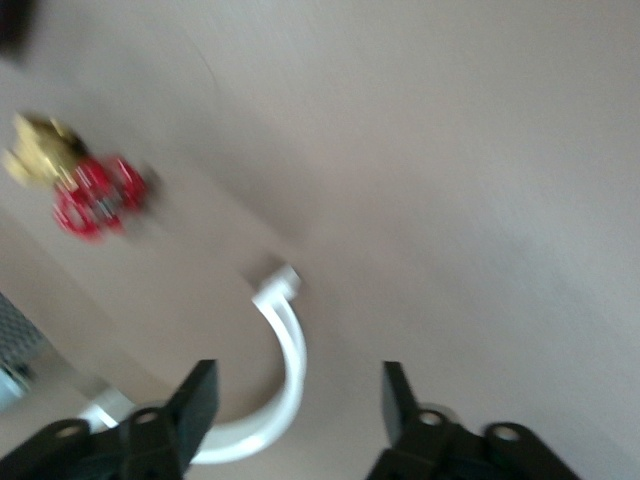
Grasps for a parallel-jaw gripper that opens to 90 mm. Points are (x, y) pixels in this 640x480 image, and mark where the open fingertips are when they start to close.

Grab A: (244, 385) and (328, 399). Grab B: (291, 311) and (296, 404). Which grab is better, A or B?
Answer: A

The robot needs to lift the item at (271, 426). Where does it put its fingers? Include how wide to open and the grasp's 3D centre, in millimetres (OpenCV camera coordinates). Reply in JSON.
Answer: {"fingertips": [[272, 371], [315, 385]], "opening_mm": 33, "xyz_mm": [-21, 96, 278]}

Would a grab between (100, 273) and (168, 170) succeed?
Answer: No

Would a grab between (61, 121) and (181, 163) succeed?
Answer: No

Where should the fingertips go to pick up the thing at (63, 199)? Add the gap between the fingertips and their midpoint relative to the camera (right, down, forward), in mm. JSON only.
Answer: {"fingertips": [[104, 242], [117, 139]], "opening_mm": 65, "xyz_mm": [-126, -30, 229]}

